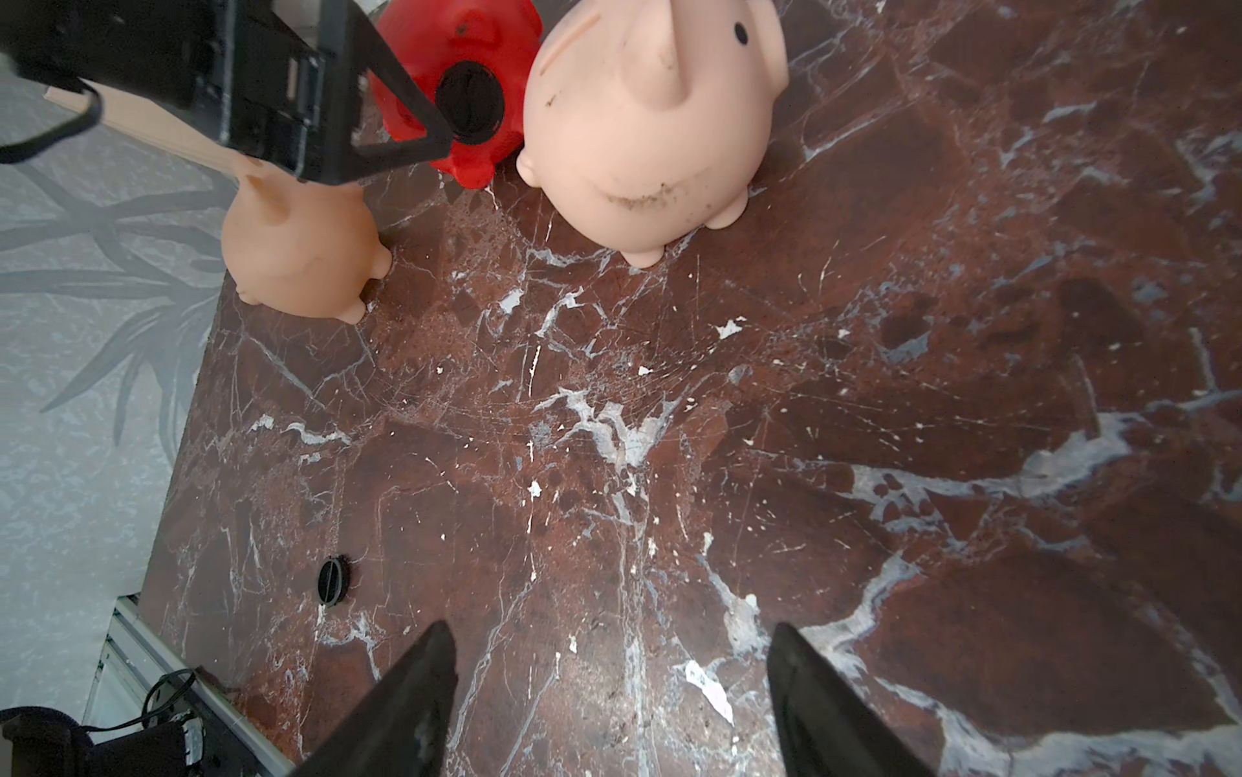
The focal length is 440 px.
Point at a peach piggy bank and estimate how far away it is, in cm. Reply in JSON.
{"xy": [657, 82], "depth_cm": 15.3}
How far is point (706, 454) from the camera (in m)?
0.218
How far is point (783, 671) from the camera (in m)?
0.085
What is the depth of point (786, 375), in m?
0.206
